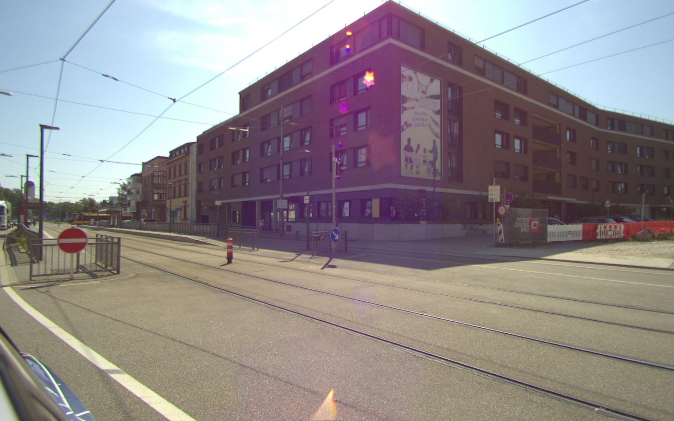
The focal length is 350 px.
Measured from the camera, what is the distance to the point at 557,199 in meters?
38.4

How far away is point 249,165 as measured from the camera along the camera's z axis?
1663 inches

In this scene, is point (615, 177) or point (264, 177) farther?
point (615, 177)

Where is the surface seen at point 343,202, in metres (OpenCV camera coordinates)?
(0.97, -0.57, 30.10)

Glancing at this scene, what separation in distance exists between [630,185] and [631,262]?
53541 millimetres

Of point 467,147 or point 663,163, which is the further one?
point 663,163

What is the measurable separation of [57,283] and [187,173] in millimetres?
55524

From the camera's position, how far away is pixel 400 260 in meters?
13.1

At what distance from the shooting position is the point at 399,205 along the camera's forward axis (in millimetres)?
24673

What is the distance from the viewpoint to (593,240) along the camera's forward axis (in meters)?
21.5

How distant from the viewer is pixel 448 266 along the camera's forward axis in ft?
36.7

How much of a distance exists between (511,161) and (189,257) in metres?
33.1

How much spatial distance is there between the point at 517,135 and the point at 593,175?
2087 cm

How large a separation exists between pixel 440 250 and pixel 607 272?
8.48m

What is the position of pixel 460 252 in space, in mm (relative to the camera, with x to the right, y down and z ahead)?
(6429, 2090, 17502)

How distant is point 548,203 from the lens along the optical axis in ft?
133

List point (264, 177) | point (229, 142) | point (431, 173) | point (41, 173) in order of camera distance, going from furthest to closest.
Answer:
point (229, 142) > point (264, 177) > point (431, 173) > point (41, 173)

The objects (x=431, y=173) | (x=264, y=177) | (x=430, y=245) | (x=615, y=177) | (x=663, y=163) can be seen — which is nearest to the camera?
(x=430, y=245)

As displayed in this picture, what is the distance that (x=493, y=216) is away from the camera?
3048 cm

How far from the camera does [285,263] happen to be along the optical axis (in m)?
12.5

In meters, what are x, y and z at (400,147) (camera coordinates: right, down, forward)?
(5.12, -4.53, 26.19)

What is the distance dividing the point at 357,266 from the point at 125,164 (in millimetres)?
19297

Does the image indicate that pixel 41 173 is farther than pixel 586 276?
Yes
